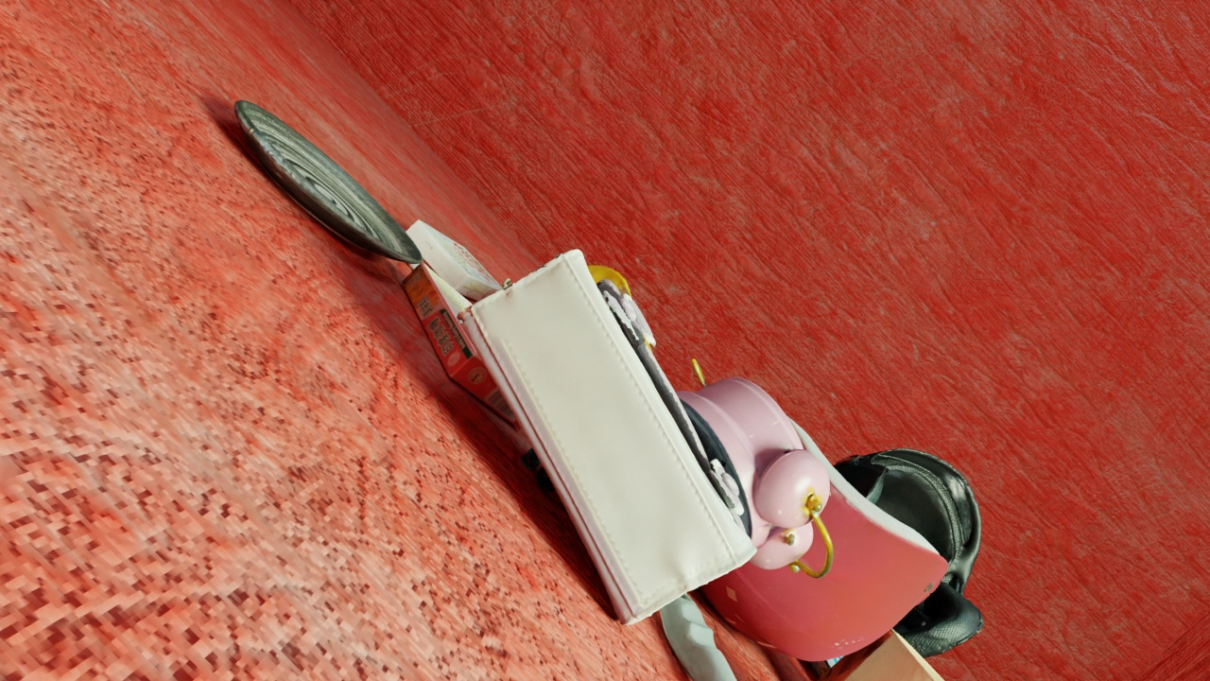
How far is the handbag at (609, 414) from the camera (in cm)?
53.3
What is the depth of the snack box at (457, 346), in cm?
67.2
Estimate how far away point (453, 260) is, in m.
0.956
